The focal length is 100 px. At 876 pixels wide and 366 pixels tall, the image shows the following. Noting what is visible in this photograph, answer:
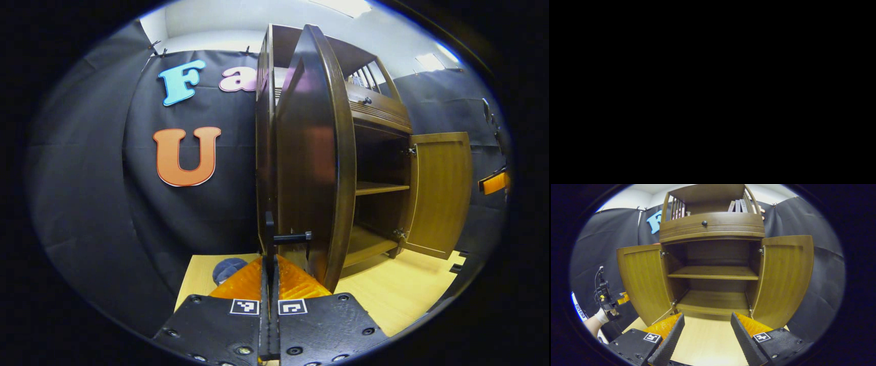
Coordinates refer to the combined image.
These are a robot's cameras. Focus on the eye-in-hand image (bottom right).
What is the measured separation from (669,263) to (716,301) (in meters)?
0.472

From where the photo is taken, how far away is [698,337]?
43.1 cm

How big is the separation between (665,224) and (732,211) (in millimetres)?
485

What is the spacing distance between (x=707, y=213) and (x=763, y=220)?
863 millimetres

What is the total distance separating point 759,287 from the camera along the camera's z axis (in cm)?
41.3

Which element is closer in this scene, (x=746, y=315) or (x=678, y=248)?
(x=746, y=315)

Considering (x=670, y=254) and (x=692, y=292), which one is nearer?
(x=670, y=254)

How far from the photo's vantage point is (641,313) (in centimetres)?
30.4

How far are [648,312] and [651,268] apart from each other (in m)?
0.267

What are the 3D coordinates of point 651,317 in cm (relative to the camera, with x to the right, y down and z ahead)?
(-33.7, 26.9, 37.2)

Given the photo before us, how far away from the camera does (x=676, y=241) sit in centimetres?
43.4

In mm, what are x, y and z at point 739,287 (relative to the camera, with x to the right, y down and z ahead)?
(249, 134, 836)

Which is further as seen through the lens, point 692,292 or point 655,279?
point 692,292

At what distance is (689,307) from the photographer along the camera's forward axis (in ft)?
1.975

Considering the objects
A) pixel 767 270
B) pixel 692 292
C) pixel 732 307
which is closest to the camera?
pixel 767 270

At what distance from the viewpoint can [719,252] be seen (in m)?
0.771

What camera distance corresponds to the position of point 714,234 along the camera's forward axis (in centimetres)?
39.4

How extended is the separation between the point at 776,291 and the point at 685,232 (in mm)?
495

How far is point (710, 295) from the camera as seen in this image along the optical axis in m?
0.799

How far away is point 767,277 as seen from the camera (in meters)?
0.343

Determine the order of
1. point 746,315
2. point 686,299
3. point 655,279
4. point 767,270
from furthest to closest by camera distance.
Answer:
point 686,299
point 746,315
point 655,279
point 767,270

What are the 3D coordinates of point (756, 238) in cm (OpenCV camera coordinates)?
(20.4, -19.4, 36.8)

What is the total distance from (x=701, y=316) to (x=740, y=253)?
0.670 meters
